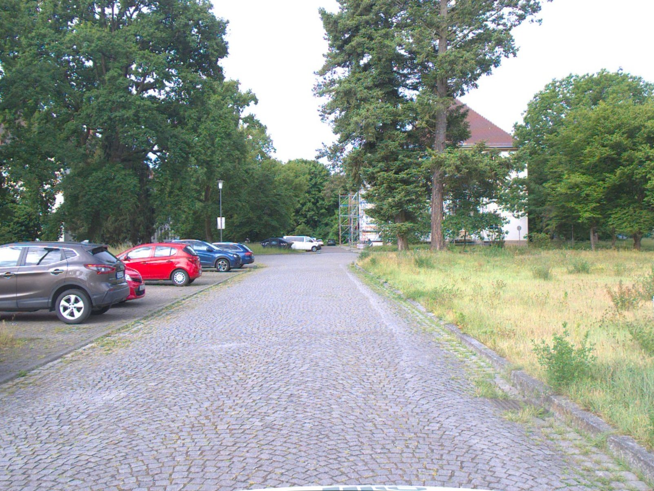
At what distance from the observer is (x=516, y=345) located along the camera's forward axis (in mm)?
8768

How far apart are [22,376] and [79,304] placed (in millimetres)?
5093

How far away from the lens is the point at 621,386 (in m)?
6.09

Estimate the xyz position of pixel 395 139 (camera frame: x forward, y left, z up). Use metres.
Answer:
(45.06, -4.73, 6.93)

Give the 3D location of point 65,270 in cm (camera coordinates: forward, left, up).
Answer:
(1345, 529, -48)

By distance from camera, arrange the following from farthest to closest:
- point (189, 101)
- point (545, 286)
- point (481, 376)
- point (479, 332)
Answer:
point (189, 101), point (545, 286), point (479, 332), point (481, 376)

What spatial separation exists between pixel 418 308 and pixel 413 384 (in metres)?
7.86

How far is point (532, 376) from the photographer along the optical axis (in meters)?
7.18

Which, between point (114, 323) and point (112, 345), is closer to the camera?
point (112, 345)

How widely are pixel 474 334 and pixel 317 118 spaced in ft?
136

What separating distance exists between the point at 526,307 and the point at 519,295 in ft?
10.4

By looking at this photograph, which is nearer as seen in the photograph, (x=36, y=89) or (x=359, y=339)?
(x=359, y=339)

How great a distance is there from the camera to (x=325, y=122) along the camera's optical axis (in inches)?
2031

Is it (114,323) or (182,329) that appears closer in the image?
(182,329)

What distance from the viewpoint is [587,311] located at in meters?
12.2

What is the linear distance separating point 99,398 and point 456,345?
5354 mm

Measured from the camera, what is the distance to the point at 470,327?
1087cm

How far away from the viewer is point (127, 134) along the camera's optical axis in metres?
49.4

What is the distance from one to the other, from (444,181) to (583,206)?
13445 millimetres

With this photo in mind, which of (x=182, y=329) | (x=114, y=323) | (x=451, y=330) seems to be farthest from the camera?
(x=114, y=323)

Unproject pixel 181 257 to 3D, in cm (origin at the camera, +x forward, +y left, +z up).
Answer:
(2382, 523, -43)

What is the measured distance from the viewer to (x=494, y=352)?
880cm

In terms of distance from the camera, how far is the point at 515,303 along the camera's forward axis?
14.3 m
